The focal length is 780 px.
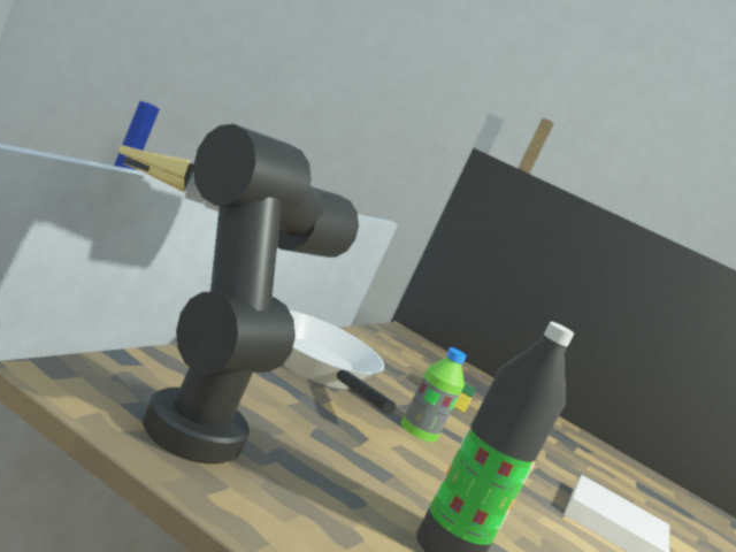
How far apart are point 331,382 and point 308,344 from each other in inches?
6.97

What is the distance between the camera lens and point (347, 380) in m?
1.269

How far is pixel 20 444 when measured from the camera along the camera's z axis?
121.8cm

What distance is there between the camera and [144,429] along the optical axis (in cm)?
93.0

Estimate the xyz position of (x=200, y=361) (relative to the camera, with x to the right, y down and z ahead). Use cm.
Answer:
(-18.8, 9.6, 89.4)

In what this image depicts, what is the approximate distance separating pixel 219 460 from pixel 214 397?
0.243ft

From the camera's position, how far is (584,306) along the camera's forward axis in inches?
70.37

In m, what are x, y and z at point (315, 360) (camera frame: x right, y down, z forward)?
(-0.086, 0.139, 1.296)

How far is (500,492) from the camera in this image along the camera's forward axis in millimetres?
907

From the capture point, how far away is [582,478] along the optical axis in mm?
1340

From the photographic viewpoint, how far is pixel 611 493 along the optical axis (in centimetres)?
133.1

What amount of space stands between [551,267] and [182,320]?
111.5cm

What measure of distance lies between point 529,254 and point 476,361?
29.0 centimetres

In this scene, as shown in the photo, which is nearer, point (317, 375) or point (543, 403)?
point (543, 403)

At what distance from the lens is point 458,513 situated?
3.008 ft

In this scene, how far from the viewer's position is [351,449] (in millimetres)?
1128

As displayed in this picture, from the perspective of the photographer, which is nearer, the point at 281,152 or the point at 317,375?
the point at 281,152

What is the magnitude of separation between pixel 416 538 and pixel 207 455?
0.274 metres

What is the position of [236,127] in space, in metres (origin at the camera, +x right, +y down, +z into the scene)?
(-0.148, -0.168, 0.894)

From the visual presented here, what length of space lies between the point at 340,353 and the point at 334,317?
0.457 metres
